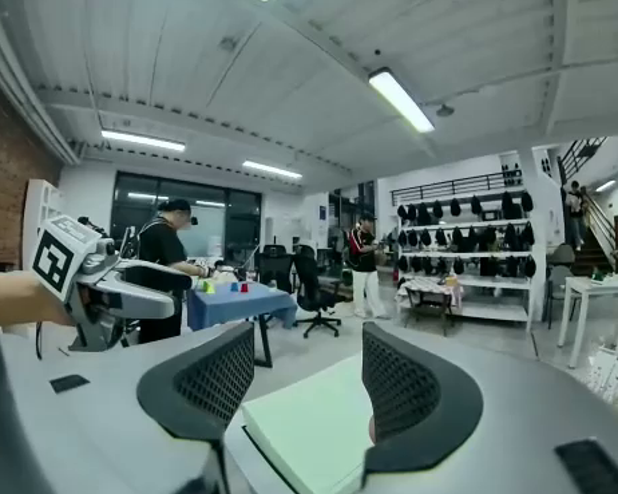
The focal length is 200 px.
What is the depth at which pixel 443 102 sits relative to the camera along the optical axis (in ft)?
5.747

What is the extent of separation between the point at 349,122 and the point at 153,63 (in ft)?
8.182

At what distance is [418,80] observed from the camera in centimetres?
157.5

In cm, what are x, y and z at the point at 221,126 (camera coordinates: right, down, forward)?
(-129.1, -173.2, 250.6)

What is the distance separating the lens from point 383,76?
4.072 ft

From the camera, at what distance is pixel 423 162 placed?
3.369 m

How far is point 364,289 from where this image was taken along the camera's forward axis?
311.0 cm

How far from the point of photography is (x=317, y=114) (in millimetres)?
2334

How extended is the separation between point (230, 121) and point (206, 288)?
2.282 meters

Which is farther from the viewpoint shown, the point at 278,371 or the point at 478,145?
the point at 478,145

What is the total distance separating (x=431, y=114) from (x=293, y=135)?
2061 millimetres

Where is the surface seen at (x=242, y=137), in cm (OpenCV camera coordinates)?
(-102.1, -165.9, 273.6)

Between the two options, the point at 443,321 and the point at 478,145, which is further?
the point at 478,145

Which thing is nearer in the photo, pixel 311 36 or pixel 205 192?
pixel 311 36

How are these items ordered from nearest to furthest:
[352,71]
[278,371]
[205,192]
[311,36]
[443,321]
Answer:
[311,36], [352,71], [278,371], [443,321], [205,192]

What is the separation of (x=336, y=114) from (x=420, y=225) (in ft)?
6.937

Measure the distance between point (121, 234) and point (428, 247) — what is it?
5.872m

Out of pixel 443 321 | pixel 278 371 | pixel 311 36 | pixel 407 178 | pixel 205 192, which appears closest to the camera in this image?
pixel 311 36

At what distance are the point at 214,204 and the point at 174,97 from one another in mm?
2989

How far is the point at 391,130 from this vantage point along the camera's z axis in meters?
2.633

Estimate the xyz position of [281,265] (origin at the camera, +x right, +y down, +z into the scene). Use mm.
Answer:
(-364, 252, 2687)

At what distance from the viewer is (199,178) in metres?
4.093

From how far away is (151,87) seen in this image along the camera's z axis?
1.535 m
